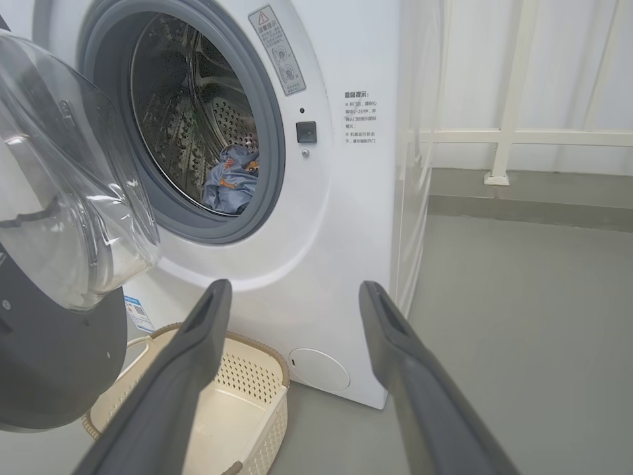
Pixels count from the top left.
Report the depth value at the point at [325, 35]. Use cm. 29.1 cm.
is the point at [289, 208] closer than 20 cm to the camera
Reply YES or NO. NO.
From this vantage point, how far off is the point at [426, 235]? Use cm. 104.9 cm.
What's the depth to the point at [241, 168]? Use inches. 21.6 in.
